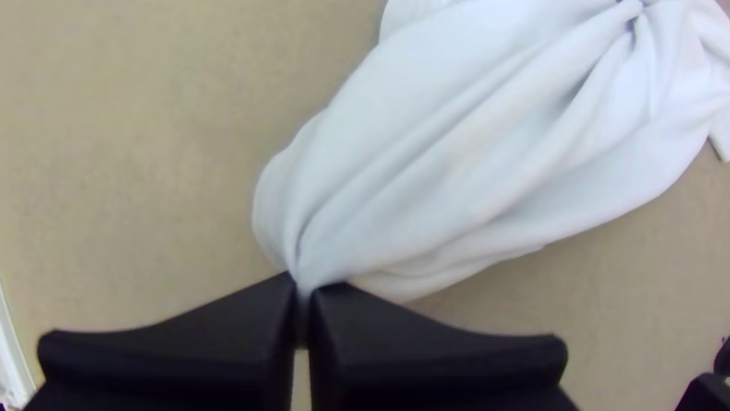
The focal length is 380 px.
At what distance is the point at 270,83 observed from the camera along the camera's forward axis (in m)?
0.234

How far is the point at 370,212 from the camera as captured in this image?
0.358 ft

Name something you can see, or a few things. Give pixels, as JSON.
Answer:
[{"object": "cloth", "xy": [478, 131]}]

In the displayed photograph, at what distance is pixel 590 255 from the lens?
238 millimetres

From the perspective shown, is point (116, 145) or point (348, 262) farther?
point (116, 145)

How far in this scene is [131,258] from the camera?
21.1 cm

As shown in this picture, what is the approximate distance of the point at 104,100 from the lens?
222 millimetres

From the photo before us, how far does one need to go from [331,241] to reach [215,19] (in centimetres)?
22.1

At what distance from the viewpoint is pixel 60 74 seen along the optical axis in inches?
8.72

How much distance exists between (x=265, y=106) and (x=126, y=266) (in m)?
0.142

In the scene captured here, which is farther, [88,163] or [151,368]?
[88,163]

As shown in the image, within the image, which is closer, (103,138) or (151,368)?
(151,368)

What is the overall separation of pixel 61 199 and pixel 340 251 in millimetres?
237

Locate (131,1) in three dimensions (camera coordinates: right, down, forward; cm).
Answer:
(-18.8, -17.0, 23.5)

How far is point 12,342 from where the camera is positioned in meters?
0.183

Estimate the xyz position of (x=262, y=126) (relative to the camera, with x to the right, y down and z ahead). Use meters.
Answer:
(-0.065, -0.050, 0.230)

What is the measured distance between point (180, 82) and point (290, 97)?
8.1 centimetres

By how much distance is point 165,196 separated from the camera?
0.218 meters
